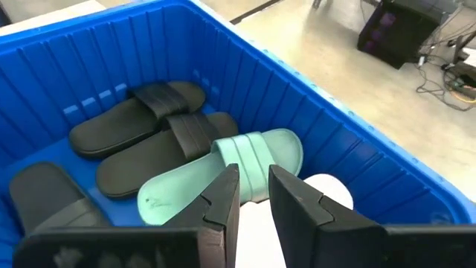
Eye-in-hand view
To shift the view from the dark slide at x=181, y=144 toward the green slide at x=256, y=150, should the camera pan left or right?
Right.
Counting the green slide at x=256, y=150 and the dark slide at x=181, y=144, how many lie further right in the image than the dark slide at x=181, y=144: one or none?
One.
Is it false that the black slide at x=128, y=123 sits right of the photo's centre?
Yes.
